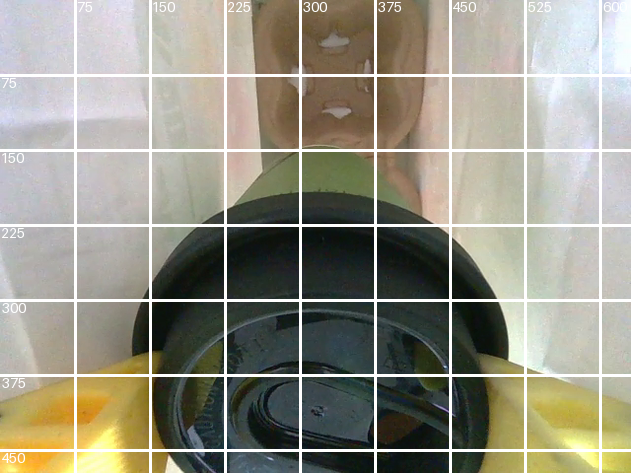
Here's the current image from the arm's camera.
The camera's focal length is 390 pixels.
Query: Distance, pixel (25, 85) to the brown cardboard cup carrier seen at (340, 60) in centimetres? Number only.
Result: 24.0
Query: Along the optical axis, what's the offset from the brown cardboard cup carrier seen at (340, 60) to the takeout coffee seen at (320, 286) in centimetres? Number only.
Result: -21.1
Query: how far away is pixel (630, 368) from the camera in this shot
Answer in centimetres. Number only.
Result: 34.2
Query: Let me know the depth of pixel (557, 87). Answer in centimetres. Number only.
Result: 27.7
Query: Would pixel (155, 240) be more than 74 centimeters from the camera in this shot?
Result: nope
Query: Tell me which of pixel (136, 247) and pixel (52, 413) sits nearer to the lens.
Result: pixel (52, 413)
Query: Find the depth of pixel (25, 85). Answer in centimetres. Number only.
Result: 29.2
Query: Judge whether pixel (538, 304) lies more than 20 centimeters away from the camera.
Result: yep
